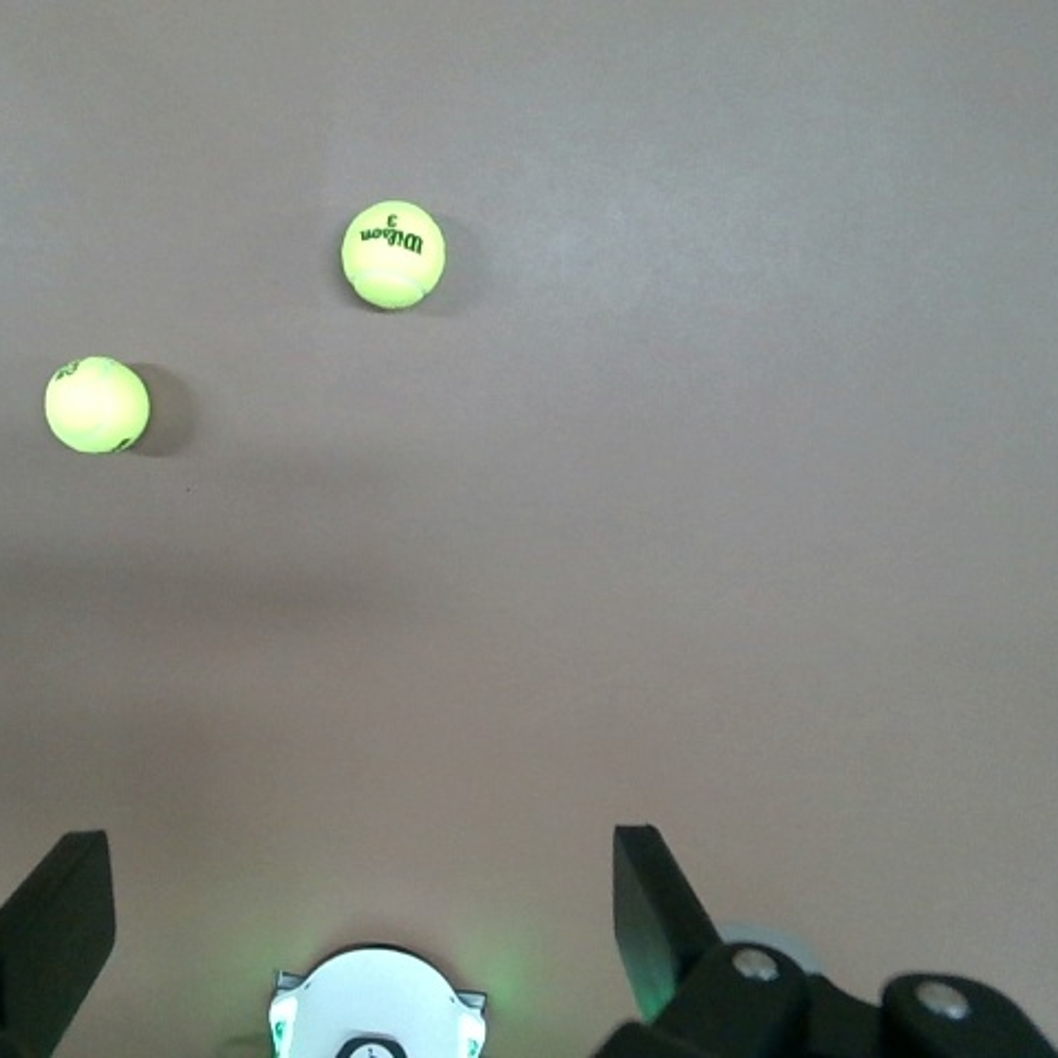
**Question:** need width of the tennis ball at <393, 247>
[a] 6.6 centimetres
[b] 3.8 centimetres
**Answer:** a

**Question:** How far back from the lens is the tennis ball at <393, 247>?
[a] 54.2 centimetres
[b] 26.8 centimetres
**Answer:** a

